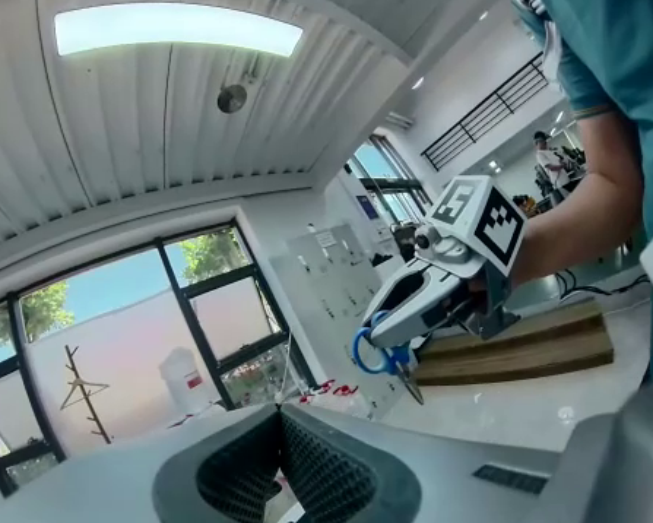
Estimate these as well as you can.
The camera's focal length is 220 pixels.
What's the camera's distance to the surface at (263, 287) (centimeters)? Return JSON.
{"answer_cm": 275.3}
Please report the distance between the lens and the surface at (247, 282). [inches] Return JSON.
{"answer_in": 106.3}
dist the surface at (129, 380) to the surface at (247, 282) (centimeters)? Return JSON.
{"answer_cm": 181.6}
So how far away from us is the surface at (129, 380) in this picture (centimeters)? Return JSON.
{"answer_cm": 145.8}
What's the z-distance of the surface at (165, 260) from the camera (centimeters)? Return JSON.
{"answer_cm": 213.2}
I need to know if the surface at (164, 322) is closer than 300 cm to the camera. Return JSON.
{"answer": true}
